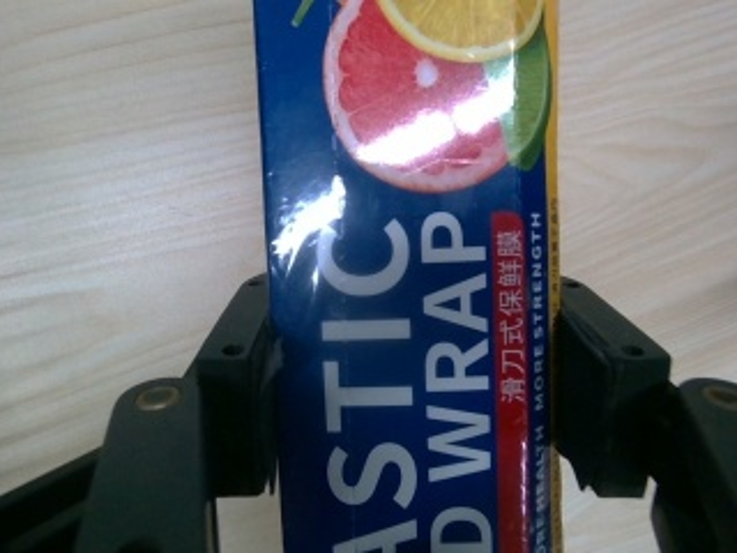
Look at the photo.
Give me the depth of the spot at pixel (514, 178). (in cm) That's 8 cm.
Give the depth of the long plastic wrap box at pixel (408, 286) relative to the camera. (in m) About 0.08 m from the camera.
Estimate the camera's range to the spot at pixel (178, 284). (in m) Estimated at 0.22 m.
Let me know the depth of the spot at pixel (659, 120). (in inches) The depth is 11 in.
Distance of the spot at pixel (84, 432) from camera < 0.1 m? No.
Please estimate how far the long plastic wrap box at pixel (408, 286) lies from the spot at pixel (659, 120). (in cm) My estimate is 27 cm.
